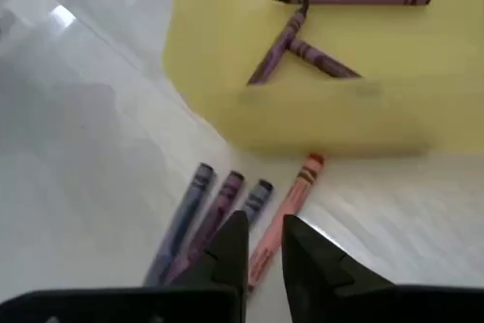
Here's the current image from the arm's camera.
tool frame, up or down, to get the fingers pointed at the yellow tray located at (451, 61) It's up in the gripper's frame.
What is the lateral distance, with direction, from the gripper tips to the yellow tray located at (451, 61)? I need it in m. I'd say 0.111 metres right.
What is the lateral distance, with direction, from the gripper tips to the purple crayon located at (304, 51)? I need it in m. I'd say 0.032 metres right.
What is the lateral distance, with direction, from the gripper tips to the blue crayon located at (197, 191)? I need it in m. I'd say 0.032 metres left.
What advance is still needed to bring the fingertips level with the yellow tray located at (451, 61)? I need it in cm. Looks like 9.1 centimetres.
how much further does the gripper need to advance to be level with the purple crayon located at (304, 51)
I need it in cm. About 10.8 centimetres.
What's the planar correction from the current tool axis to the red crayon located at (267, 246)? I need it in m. Move the gripper 0.007 metres right and 0.037 metres down.
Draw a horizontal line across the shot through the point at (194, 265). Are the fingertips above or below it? The fingertips appear above the point at (194, 265) in the shot.
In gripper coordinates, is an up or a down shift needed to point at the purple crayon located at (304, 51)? The gripper should go up.
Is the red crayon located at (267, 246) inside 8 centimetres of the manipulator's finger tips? Yep.
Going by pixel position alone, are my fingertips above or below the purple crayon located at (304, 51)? The fingertips appear below the purple crayon located at (304, 51) in the image.
